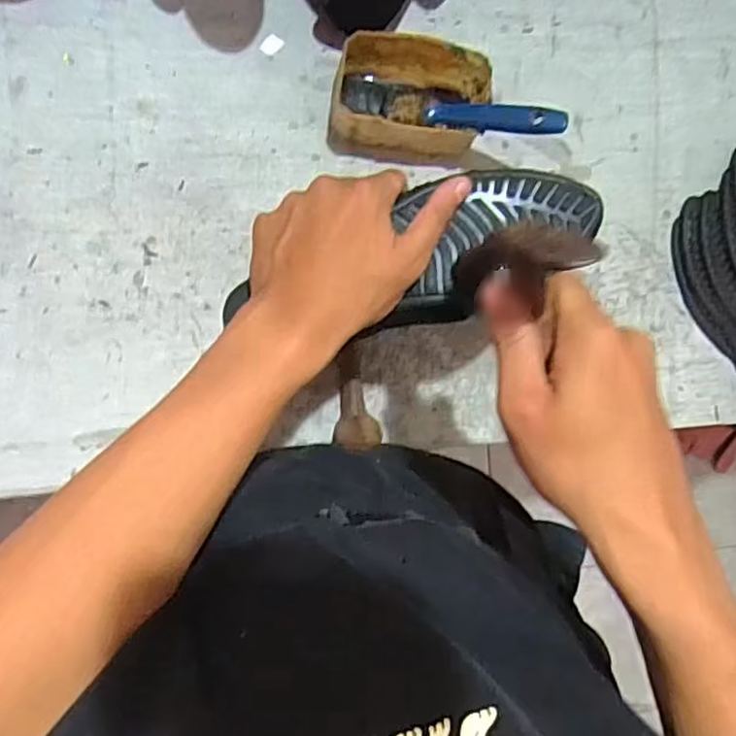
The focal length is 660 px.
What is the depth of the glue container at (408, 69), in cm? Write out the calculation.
Edges: (330, 99), (492, 98)
True span ≈ 13.8 cm
Apparent span = sqrt((492 - 330)^2 + (99 - 98)^2) = 162 px
Distance from the camera = focal length * true span / apparent span = 660 * 13.8 / 162 = 56.2 cm
